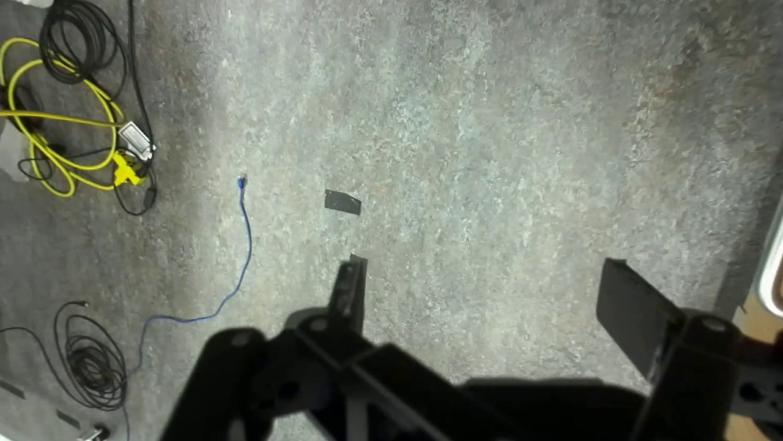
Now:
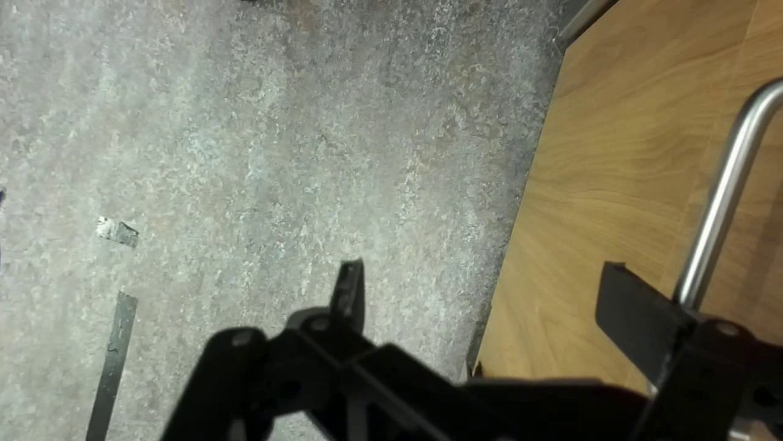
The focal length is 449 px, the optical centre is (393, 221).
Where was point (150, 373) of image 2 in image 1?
[385, 322]
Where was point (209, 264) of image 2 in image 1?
[429, 224]
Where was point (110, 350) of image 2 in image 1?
hidden
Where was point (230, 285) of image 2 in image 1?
[451, 241]
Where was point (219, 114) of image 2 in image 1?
[425, 80]
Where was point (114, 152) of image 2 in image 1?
[331, 131]
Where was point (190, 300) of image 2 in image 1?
[414, 257]
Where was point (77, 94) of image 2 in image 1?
[292, 82]
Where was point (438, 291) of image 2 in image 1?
[679, 233]
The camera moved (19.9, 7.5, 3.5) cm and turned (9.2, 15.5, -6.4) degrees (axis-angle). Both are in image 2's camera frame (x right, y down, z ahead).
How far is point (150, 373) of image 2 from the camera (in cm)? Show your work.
Match in image 1: (385, 322)
Lens distortion: small
Without the rotation = (385, 322) rotated by (-9.2, -15.5, 6.4) degrees = (239, 400)
Parallax in x = 239 − 150 = 89 px
Pixels from centre = 239 − 393 = -154 px
Depth = (focal length × move right − pixels from centre × move ahead) ÷ parallax = (449 × 19.9 − (-154) × 3.5) ÷ 89 = (8935.1 − (-539)) ÷ 89 = 9474.1 ÷ 89 = 106.5 cm
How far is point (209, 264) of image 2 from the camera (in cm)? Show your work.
Match in image 1: (429, 224)
Lens distortion: small
Without the rotation = (429, 224) rotated by (-9.2, -15.5, 6.4) degrees = (301, 295)
Parallax in x = 301 − 209 = 92 px
Pixels from centre = 301 − 393 = -92 px
Depth = (focal length × move right − pixels from centre × move ahead) ÷ parallax = (449 × 19.9 − (-92) × 3.5) ÷ 92 = (8935.1 − (-322)) ÷ 92 = 9257.1 ÷ 92 = 100.6 cm
